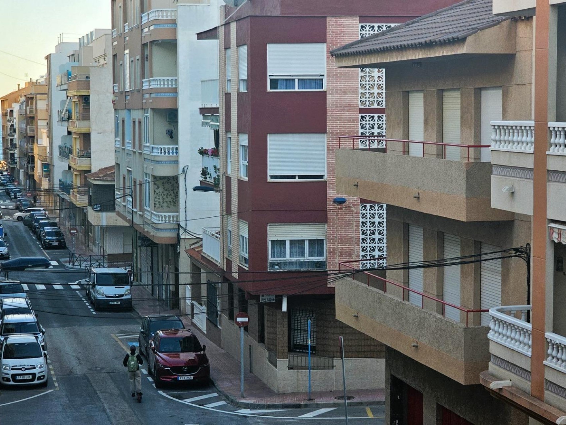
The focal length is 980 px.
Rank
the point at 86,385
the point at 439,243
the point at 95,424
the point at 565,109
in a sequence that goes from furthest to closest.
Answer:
the point at 86,385 → the point at 95,424 → the point at 439,243 → the point at 565,109

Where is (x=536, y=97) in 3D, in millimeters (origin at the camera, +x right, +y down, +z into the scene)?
(3492, -1584, 13487)

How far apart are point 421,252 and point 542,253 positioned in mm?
6647

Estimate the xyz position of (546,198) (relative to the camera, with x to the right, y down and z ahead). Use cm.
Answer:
(357, -19, 1329)

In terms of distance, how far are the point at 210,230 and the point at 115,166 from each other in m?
20.8

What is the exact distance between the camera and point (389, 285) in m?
22.1

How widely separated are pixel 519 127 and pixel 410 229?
671 cm

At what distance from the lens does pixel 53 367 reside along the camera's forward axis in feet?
109

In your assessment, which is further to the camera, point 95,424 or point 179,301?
point 179,301

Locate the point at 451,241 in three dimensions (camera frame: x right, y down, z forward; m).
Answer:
(3.20, 0.55, 18.59)

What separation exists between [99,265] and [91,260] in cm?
491

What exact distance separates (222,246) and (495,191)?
18768 mm

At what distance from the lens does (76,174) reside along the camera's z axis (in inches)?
3031

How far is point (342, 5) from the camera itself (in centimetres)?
2780

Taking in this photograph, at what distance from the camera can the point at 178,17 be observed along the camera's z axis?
42.5 meters

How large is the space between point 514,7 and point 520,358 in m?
5.17

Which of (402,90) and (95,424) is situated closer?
(402,90)

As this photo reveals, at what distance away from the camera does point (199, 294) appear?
42009 millimetres

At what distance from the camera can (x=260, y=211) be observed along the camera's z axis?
2863cm

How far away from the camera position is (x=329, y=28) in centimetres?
2782

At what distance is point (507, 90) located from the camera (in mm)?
16211

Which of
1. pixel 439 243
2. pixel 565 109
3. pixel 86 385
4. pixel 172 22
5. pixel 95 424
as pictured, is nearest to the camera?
pixel 565 109

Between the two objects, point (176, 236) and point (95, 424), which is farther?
point (176, 236)
